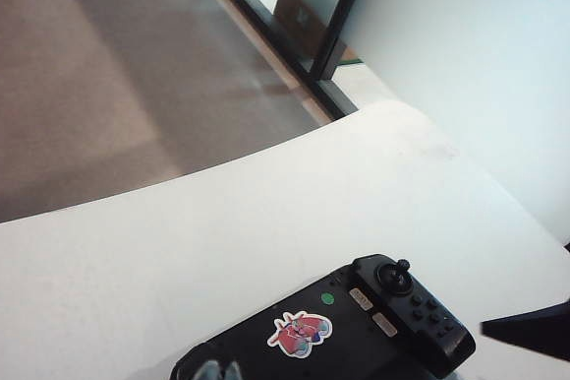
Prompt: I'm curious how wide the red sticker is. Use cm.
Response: About 3.6cm.

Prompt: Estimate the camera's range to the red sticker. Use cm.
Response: About 32.0cm.

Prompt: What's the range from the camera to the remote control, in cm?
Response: About 31.1cm.

